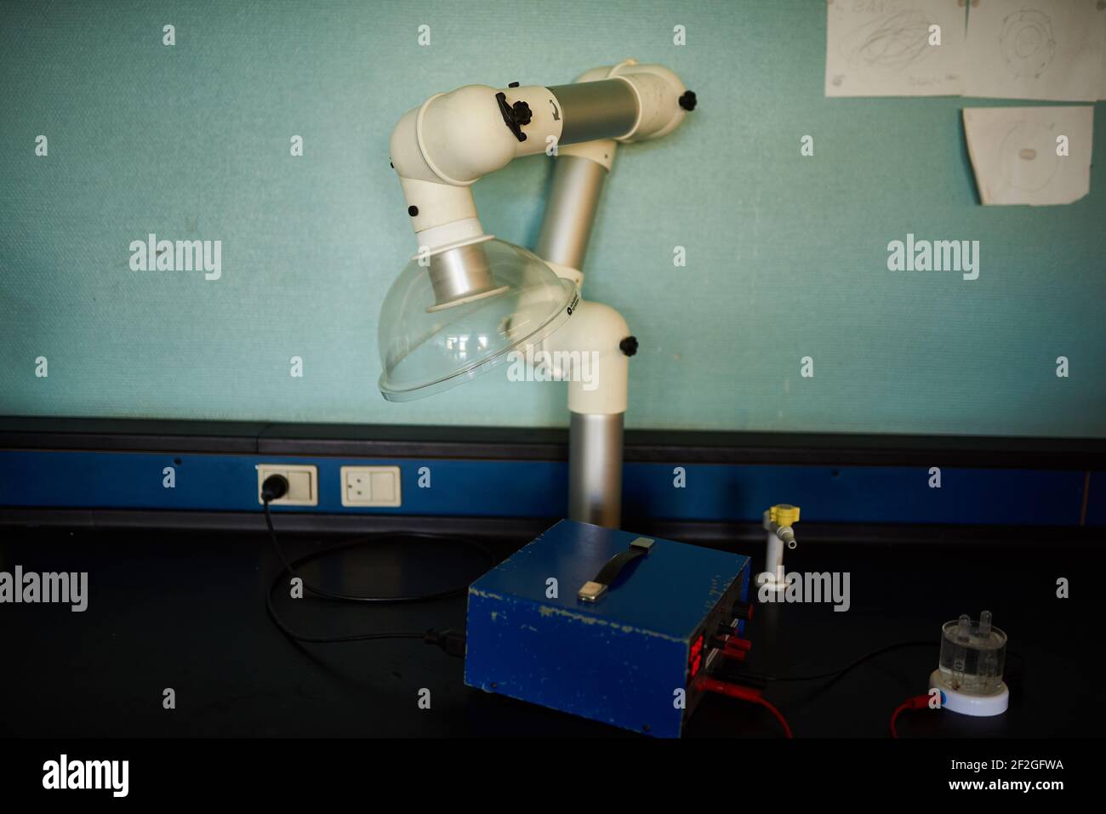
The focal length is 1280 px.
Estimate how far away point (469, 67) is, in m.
1.853
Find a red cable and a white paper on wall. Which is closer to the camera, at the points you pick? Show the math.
Red cable: at (745, 697), depth ≈ 143.5 cm
White paper on wall: at (1029, 153), depth ≈ 186.3 cm
Depths: 143.5 < 186.3
Closer to the camera: red cable
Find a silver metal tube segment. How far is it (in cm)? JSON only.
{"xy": [595, 469], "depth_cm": 171.3}
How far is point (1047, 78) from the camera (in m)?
1.848
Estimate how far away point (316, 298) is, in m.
1.929
